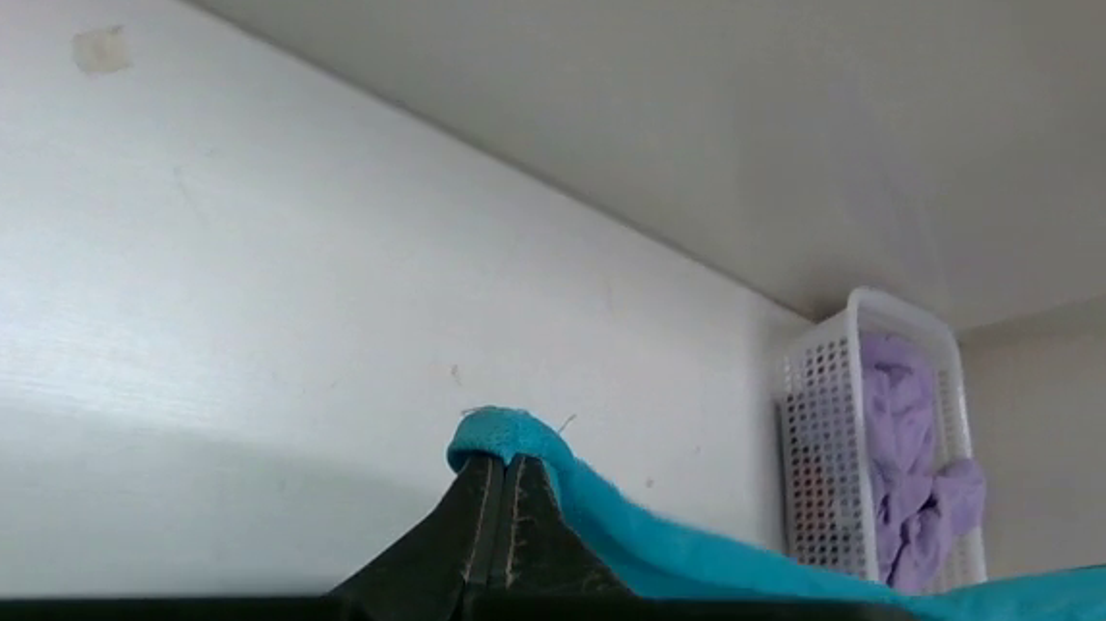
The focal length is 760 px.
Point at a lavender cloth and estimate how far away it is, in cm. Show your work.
Position in the image: (925, 506)
Opposite edges: (916, 347), (936, 572)
Apparent size = sqrt((936 - 916)**2 + (572 - 347)**2) = 226 px
Physical size ~ 23.5 cm
Depth = focal length * physical size / apparent size = 760 * 23.5 / 226 = 79.0 cm
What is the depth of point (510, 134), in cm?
53.6
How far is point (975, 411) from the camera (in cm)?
86.4
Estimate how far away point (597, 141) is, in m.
0.544
